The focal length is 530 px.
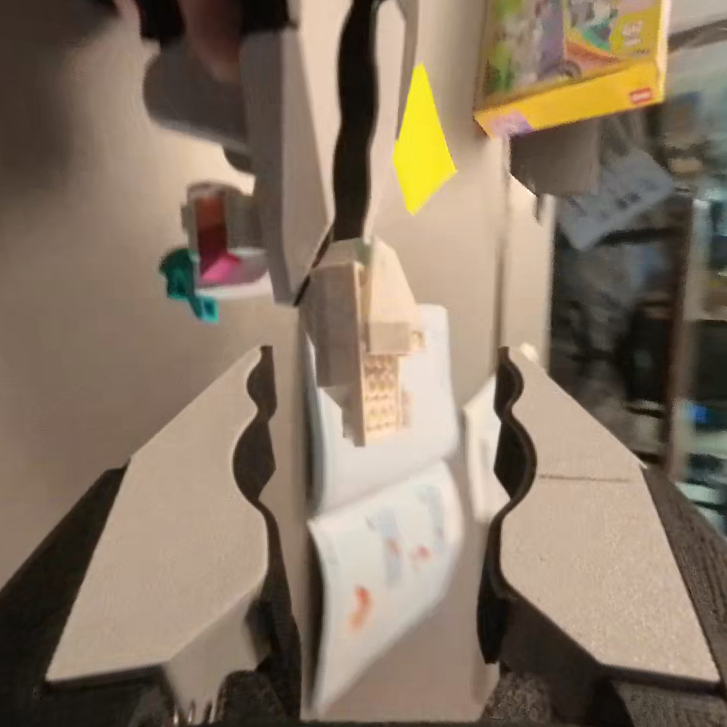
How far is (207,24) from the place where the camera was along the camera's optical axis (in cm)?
14.0

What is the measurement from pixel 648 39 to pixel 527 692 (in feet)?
1.519

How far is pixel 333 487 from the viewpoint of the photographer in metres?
0.301

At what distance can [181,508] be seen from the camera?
0.084 meters

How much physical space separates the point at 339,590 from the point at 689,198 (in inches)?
92.35

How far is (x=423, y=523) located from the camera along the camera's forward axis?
1.281 feet

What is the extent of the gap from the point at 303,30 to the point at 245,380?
8.2 centimetres

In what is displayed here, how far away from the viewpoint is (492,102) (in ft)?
1.473

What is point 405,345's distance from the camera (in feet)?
0.467

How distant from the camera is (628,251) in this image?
188.44 inches

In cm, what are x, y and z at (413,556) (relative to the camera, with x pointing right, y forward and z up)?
(3.6, 37.4, -14.0)

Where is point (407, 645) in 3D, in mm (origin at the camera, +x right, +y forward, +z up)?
(35, 404, -223)

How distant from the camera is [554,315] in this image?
9.816 feet

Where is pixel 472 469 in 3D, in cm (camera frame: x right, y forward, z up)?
(10.3, 48.8, -10.0)

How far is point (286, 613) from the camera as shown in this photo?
11.24 inches
